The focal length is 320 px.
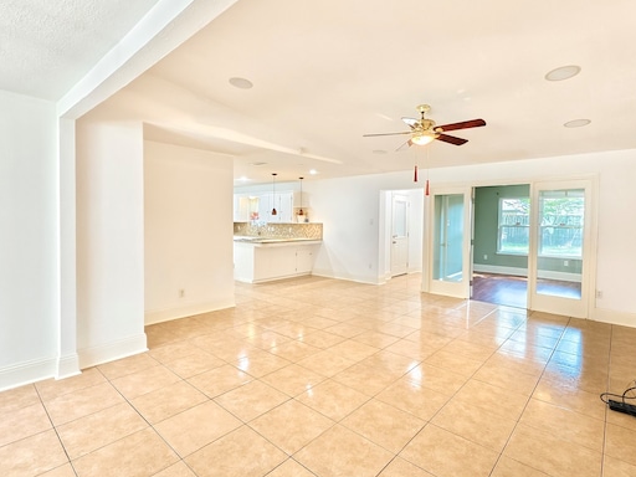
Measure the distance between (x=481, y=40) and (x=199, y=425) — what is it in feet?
11.1

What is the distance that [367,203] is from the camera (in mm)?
7516

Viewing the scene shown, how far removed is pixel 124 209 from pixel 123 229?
0.22 metres

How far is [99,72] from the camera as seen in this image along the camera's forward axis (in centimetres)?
221

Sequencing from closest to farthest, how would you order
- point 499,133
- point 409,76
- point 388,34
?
1. point 388,34
2. point 409,76
3. point 499,133

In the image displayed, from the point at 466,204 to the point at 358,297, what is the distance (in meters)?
2.69

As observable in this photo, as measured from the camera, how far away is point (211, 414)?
8.16ft

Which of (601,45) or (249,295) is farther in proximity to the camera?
(249,295)

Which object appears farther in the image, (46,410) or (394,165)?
(394,165)

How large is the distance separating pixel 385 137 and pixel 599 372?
11.4 feet

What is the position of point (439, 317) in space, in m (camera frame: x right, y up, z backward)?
(1.85, -1.20, -5.03)

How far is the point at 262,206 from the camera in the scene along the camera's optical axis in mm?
10125

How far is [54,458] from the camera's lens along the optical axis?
2018mm

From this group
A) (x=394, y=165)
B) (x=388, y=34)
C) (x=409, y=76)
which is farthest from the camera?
(x=394, y=165)

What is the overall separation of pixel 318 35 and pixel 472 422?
9.81ft

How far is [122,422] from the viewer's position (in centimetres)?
237

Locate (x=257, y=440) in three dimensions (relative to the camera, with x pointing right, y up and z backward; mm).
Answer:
(-404, -1343, -2202)

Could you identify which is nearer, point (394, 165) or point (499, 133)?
point (499, 133)

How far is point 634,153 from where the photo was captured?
4.59 meters

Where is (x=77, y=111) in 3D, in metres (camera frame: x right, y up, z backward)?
(-2.11, 1.12, -2.78)

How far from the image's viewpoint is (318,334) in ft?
13.8

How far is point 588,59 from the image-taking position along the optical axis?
8.11 ft

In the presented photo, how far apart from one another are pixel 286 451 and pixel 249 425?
39 cm
